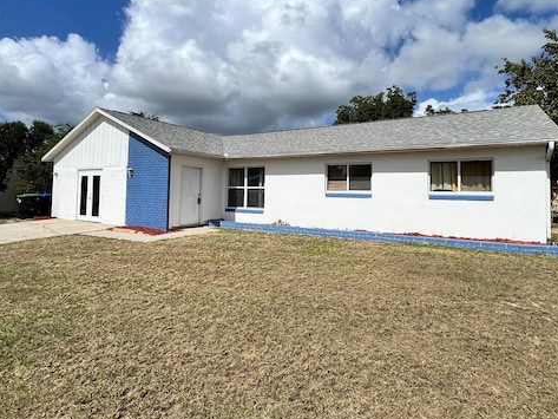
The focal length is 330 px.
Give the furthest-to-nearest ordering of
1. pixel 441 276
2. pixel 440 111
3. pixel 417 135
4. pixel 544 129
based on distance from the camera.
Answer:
pixel 440 111 → pixel 417 135 → pixel 544 129 → pixel 441 276

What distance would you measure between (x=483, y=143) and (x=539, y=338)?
277 inches

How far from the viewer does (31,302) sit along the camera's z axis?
5.70 metres

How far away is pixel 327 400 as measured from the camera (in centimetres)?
314

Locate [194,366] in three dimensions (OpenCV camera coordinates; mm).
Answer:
(-869, 1615, 3725)

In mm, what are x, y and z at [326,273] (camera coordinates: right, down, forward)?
(1026, 1317, 7190)

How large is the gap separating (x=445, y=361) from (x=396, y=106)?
41798 millimetres

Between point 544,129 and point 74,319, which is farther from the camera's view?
point 544,129

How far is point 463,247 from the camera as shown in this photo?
963 cm

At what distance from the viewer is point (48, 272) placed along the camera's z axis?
7476 mm

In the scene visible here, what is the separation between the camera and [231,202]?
15.4 m

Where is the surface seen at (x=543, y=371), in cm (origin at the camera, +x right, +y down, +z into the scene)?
(278, 168, 350)

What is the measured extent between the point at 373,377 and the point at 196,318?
8.55 feet

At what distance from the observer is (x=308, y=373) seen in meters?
3.56

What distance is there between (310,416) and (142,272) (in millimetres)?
5534

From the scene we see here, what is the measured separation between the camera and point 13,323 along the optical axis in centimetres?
491

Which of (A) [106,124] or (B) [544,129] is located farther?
(A) [106,124]

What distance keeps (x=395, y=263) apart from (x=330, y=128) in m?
8.80

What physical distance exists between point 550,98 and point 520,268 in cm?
1746

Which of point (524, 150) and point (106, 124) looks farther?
point (106, 124)

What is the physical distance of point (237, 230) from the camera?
43.9 feet

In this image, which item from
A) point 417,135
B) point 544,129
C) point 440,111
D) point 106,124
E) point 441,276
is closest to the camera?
point 441,276

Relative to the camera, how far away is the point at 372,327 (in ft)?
15.0
